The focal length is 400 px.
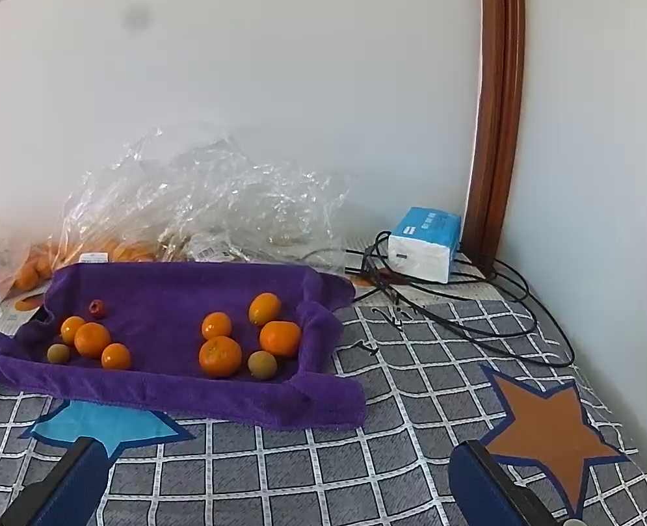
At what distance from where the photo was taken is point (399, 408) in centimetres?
32.7

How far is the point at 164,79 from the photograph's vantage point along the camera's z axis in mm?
517

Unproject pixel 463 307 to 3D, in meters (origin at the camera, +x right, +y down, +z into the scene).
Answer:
(0.180, 0.052, 0.493)

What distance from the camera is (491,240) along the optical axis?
26.79 inches

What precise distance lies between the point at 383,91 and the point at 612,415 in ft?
1.800

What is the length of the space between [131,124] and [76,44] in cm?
16.7

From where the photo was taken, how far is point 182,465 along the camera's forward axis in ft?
0.899

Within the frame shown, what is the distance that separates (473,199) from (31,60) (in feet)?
2.527

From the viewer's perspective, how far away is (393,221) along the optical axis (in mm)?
688

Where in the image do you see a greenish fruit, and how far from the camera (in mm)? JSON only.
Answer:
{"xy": [262, 365], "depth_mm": 356}

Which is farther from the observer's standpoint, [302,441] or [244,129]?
[244,129]

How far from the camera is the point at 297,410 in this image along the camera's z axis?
31.4cm

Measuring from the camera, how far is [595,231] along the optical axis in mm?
441

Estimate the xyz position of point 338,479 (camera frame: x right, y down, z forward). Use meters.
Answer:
(0.015, 0.163, 0.274)

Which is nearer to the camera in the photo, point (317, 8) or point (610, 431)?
point (610, 431)

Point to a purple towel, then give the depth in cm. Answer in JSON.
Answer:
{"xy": [167, 300], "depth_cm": 46.9}

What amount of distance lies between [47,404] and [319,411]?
0.268 m

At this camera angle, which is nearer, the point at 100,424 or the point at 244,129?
the point at 100,424

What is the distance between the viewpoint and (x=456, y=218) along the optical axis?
2.024 feet
